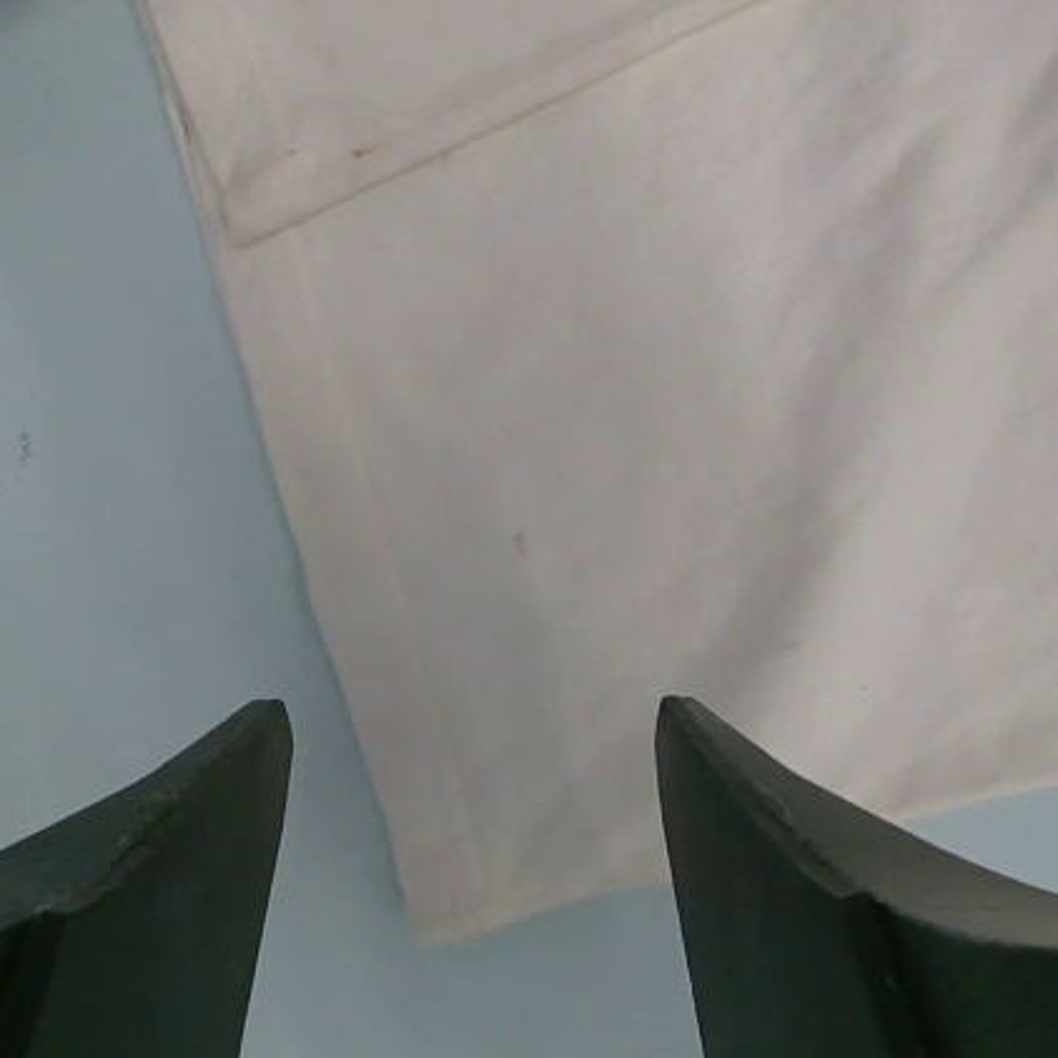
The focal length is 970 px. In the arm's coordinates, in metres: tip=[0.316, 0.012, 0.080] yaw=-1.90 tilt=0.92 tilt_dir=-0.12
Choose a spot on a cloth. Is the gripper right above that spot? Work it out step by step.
Cloth: at (808, 377)
Going straight down, the gripper lands at: (546, 676)
Error right in the picture ≈ 0.055 m
Error up in the picture ≈ 0.061 m
Picture right, in the arm's axes = (cos(yaw), sin(yaw)) = (cos(-1.90), sin(-1.90)) = (-0.323, -0.946)
Picture up, in the arm's axes = (-sin(yaw), cos(yaw)) = (0.946, -0.323)
Move = error right × picture right + error up × picture up = 0.055 × (-0.323, -0.946) + 0.061 × (0.946, -0.323) = (0.040, -0.072) m
Goal = tip + move = (0.316, 0.012) + (0.040, -0.072) = (0.356, -0.060) m
Distance to move = √(0.040² + (-0.072)²) = 0.082 m
Lined up (within 0.02 m)? 0.082 ≥ 0.02, so no
